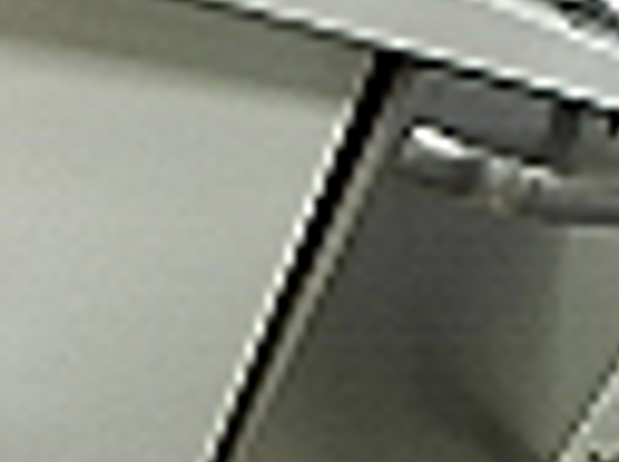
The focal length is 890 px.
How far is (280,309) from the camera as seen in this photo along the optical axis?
555mm

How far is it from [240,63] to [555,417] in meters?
0.69

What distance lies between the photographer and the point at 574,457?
44.49 inches

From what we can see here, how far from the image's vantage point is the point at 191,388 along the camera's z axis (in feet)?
1.78

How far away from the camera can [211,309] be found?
1.691ft

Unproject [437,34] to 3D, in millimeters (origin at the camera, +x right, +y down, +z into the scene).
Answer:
(66, -100, 463)

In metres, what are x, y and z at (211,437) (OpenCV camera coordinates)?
(-0.063, 0.134, 0.582)

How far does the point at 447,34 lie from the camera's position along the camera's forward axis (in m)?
0.47

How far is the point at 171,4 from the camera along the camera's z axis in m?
0.39

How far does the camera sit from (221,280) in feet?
1.67

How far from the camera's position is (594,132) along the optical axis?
64.1 cm

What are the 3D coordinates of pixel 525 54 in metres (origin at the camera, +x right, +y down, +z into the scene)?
(0.127, -0.103, 0.521)

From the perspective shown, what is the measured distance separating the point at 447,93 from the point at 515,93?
2.60 inches

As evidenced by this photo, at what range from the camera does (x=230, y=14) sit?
16.25 inches
